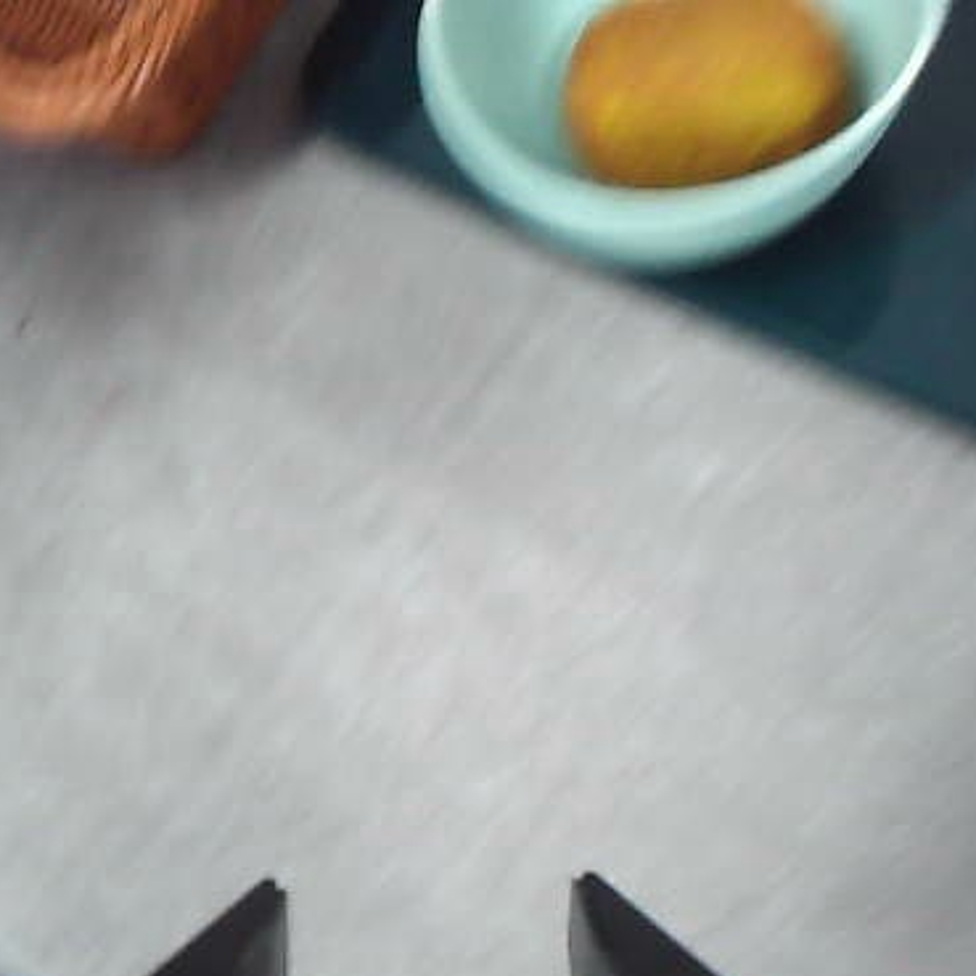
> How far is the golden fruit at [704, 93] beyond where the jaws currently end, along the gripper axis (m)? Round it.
0.21m
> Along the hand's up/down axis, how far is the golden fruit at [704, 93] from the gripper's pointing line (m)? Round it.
up 0.09m
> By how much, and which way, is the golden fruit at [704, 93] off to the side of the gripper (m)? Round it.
right 0.07m
